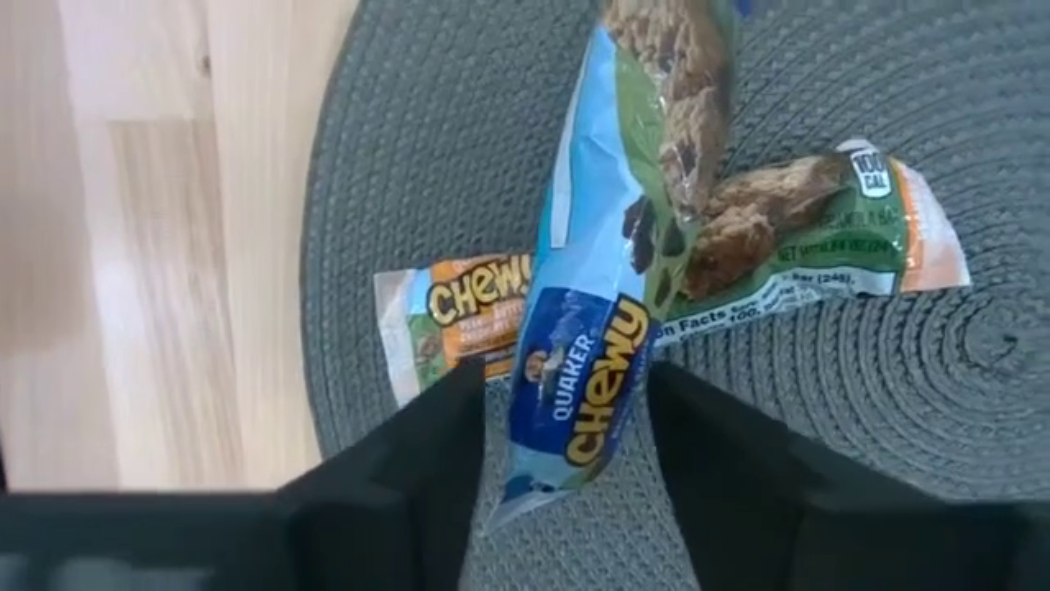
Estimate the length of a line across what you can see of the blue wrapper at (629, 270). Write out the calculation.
True span ≈ 2.7 cm
Opposite edges: (539, 246), (680, 284)
Span in pixels = √((680 - 539)² + (284 - 246)²) = 146 px
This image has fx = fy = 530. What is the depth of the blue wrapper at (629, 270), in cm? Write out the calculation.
Distance from the camera = focal length × true span / span in pixels = 530 × 2.7 / 146 = 9.8 cm
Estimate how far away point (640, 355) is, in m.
0.096
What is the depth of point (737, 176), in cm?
11.6
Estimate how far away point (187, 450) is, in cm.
17.1
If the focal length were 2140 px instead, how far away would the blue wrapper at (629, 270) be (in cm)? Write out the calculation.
Distance from the camera = focal length × true span / span in pixels = 2140 × 2.7 / 146 = 39.6 cm
